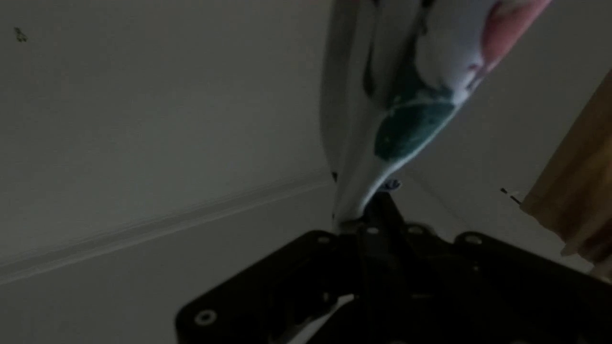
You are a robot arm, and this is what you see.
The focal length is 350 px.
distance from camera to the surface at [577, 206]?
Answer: 110.0cm.
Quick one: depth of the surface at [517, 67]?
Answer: 120.1cm, roughly.
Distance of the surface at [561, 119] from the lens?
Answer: Maybe 111.7cm.
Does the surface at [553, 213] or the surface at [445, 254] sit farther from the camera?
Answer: The surface at [553, 213] is deeper.
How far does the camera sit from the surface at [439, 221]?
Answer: Estimated at 161.1cm.
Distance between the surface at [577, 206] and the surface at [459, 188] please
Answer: 49.9cm
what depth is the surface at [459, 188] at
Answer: 156.7cm, roughly.
